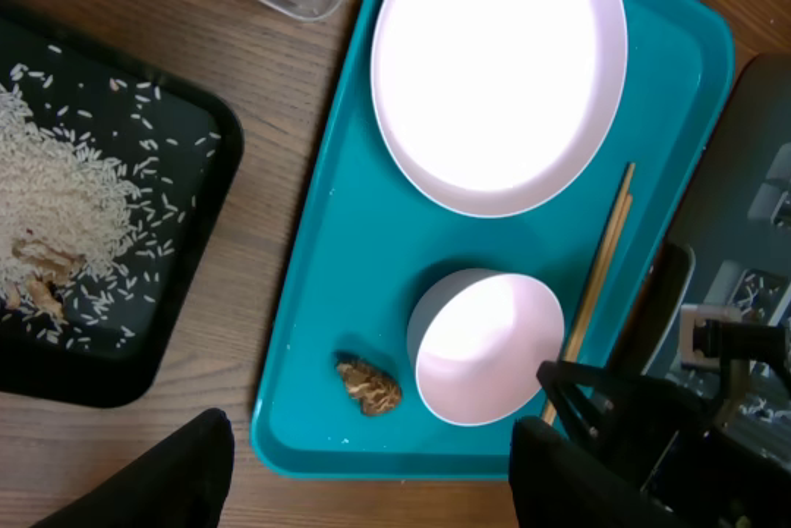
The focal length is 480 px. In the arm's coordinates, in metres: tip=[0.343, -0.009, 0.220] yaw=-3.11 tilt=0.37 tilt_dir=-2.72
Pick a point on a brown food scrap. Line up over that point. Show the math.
Brown food scrap: pixel (371, 385)
Where the gripper would land: (250, 209)
Gap right in the picture ≈ 0.073 m
Gap up in the picture ≈ -0.125 m
Picture right, in the arm's axes = (cos(yaw), sin(yaw)) = (cos(-3.11), sin(-3.11)) = (-1.000, -0.032)
Picture up, in the arm's axes = (-sin(yaw), cos(yaw)) = (0.032, -1.000)
Move = gap right · picture right + gap up · picture up = 0.073 · (-1.000, -0.032) + (-0.125) · (0.032, -1.000) = (-0.077, 0.123) m
Goal = tip + move = (0.343, -0.009) + (-0.077, 0.123) = (0.266, 0.114) m
Distance to move = √((-0.077)² + 0.123²) = 0.145 m
Already lined up (within 0.02 m)? 0.145 ≥ 0.02, so no
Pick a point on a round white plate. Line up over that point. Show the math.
Round white plate: pixel (498, 96)
Where the gripper would land: (250, 209)
Gap right in the picture ≈ 0.167 m
Gap up in the picture ≈ 0.070 m
Picture right, in the arm's axes = (cos(yaw), sin(yaw)) = (cos(-3.11), sin(-3.11)) = (-1.000, -0.032)
Picture up, in the arm's axes = (-sin(yaw), cos(yaw)) = (0.032, -1.000)
Move = gap right · picture right + gap up · picture up = 0.167 · (-1.000, -0.032) + 0.070 · (0.032, -1.000) = (-0.165, -0.075) m
Goal = tip + move = (0.343, -0.009) + (-0.165, -0.075) = (0.178, -0.084) m
Distance to move = √((-0.165)² + (-0.075)²) = 0.181 m
Already lined up (within 0.02 m)? 0.181 ≥ 0.02, so no
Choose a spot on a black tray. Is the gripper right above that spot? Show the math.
Black tray: pixel (204, 175)
Where the gripper would land: (250, 209)
Gap right in the picture ≈ -0.025 m
Gap up in the picture ≈ 0.023 m
Picture right, in the arm's axes = (cos(yaw), sin(yaw)) = (cos(-3.11), sin(-3.11)) = (-1.000, -0.032)
Picture up, in the arm's axes = (-sin(yaw), cos(yaw)) = (0.032, -1.000)
Move = gap right · picture right + gap up · picture up = -0.025 · (-1.000, -0.032) + 0.023 · (0.032, -1.000) = (0.026, -0.022) m
Goal = tip + move = (0.343, -0.009) + (0.026, -0.022) = (0.369, -0.031) m
Distance to move = √(0.026² + (-0.022)²) = 0.034 m
Lined up (within 0.02 m)? 0.034 ≥ 0.02, so no
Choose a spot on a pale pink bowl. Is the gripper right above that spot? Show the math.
Pale pink bowl: pixel (485, 345)
Where the gripper would land: (250, 209)
Gap right in the picture ≈ 0.176 m
Gap up in the picture ≈ -0.120 m
Picture right, in the arm's axes = (cos(yaw), sin(yaw)) = (cos(-3.11), sin(-3.11)) = (-1.000, -0.032)
Picture up, in the arm's axes = (-sin(yaw), cos(yaw)) = (0.032, -1.000)
Move = gap right · picture right + gap up · picture up = 0.176 · (-1.000, -0.032) + (-0.120) · (0.032, -1.000) = (-0.180, 0.114) m
Goal = tip + move = (0.343, -0.009) + (-0.180, 0.114) = (0.163, 0.105) m
Distance to move = √((-0.180)² + 0.114²) = 0.213 m
Lined up (within 0.02 m)? 0.213 ≥ 0.02, so no
